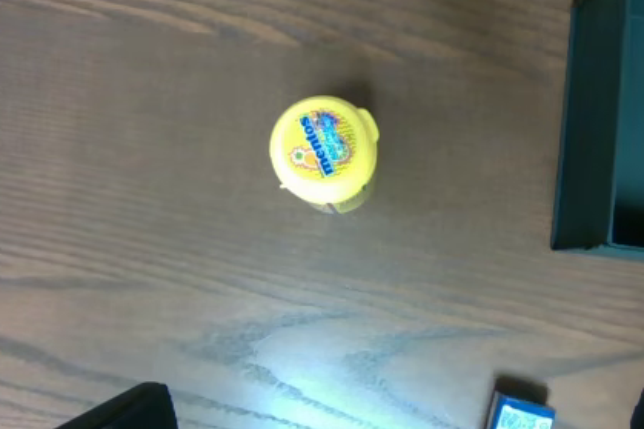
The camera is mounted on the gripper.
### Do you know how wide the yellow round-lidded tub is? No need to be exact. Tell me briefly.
Maybe 0.06 m.

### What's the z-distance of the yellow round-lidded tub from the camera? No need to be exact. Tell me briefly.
Depth: 0.26 m.

